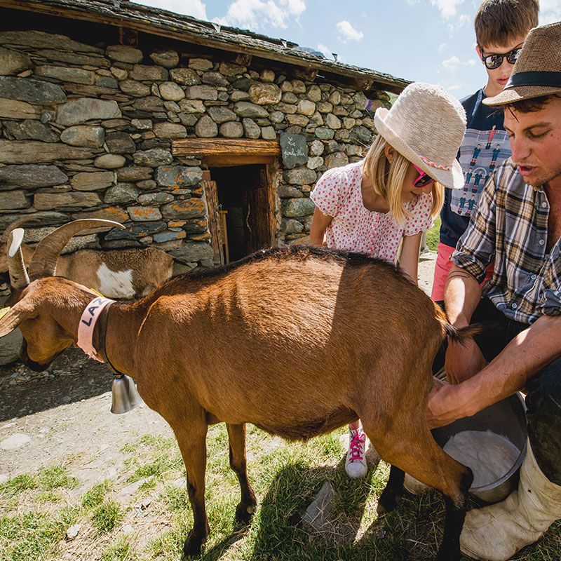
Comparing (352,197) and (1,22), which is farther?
(1,22)

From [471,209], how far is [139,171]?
15.8 ft

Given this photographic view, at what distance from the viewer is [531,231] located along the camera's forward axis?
2.02m

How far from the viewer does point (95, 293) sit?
2574mm

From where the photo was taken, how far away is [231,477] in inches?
111

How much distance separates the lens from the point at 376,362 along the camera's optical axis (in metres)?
1.67

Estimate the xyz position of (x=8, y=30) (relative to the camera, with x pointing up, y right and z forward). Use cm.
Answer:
(323, -352, 457)

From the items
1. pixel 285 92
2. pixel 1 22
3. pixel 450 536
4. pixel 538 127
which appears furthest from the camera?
pixel 285 92

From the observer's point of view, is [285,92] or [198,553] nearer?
[198,553]

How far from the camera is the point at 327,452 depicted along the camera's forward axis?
2955mm

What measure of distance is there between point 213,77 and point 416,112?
16.4 feet

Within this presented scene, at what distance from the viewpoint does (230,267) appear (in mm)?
2197

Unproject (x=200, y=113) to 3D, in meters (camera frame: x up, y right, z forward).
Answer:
(2.80, -1.35, 5.95)

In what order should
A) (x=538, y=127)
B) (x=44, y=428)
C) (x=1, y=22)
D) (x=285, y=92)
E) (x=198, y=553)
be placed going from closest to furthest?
(x=538, y=127) → (x=198, y=553) → (x=44, y=428) → (x=1, y=22) → (x=285, y=92)

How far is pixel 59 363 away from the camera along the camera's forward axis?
503cm

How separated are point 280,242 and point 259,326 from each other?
5.64m

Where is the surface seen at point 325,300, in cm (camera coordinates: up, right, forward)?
(-10, 23, 177)

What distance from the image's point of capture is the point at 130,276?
572 centimetres

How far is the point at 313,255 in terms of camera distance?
1985 mm

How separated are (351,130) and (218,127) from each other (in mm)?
3206

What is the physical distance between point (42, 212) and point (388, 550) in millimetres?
5670

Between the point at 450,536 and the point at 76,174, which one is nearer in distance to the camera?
the point at 450,536

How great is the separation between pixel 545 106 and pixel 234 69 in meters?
5.71
